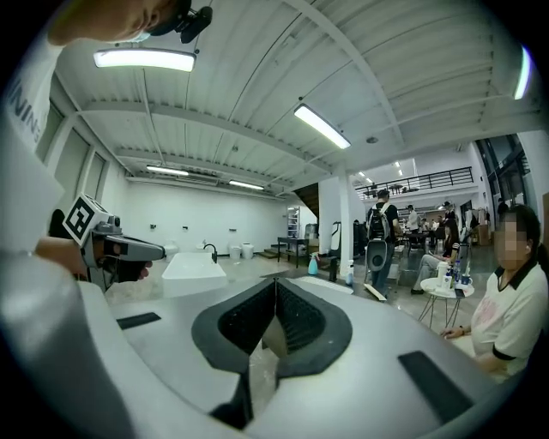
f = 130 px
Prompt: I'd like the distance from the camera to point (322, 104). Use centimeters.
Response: 145

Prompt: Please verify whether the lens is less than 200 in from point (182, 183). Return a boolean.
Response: True

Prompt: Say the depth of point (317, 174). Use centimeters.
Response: 374

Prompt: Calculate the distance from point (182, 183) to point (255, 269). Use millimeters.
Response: 3593

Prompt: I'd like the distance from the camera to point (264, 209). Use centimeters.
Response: 578

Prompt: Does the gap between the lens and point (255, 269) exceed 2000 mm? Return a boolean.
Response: True

